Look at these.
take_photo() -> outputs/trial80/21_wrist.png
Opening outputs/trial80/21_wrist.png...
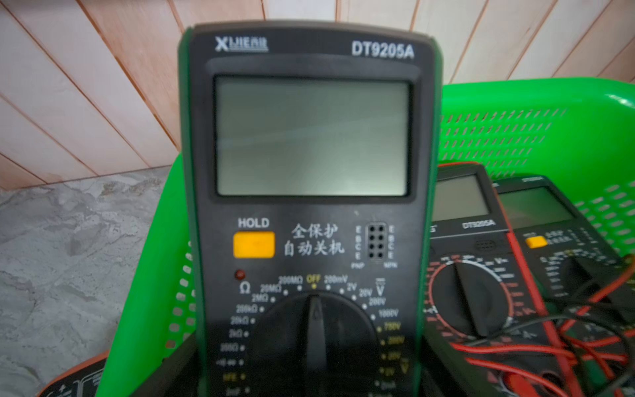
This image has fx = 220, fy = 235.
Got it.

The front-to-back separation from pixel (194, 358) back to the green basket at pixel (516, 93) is 9.6 centimeters.
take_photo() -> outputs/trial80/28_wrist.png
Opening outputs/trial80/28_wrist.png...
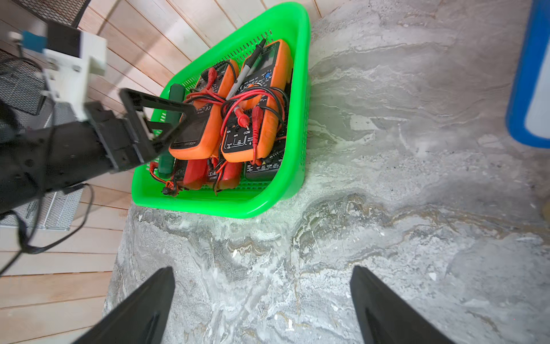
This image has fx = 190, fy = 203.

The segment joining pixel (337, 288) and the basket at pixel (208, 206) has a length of 16.7 centimeters.
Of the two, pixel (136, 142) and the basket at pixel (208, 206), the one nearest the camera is pixel (136, 142).
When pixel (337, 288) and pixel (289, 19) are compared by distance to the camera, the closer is pixel (337, 288).
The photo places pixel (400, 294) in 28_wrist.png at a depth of 17.8 centimeters.
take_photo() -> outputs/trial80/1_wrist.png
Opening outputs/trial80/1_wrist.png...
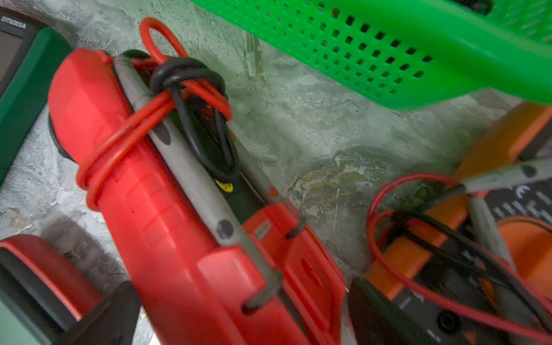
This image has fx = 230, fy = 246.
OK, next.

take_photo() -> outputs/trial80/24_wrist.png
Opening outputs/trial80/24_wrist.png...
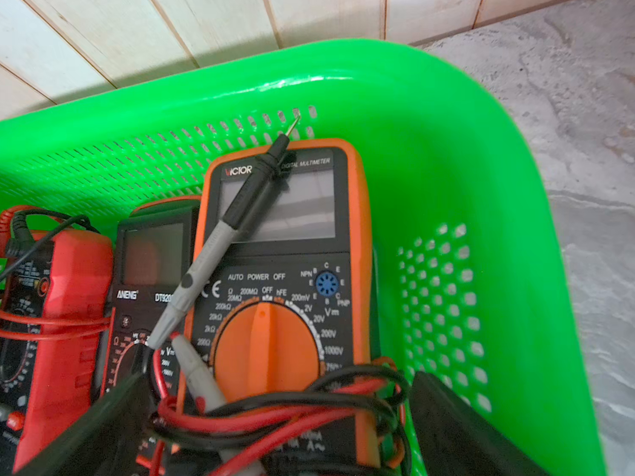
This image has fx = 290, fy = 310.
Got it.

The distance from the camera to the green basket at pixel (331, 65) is 11.2 centimeters.
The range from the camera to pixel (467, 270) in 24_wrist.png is 10.3 centimeters.
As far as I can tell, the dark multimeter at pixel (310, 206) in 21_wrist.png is 6.8 centimeters from the camera.
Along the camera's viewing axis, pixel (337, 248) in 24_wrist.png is 11.4 centimeters out.
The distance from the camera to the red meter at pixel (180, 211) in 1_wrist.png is 7.6 centimeters.
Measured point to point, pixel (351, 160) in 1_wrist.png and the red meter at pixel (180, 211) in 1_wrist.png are 13.0 centimeters apart.
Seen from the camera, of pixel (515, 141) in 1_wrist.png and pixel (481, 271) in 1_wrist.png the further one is pixel (515, 141) in 1_wrist.png.
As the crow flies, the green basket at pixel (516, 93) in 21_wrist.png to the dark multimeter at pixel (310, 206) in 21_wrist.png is 20.7 centimeters.
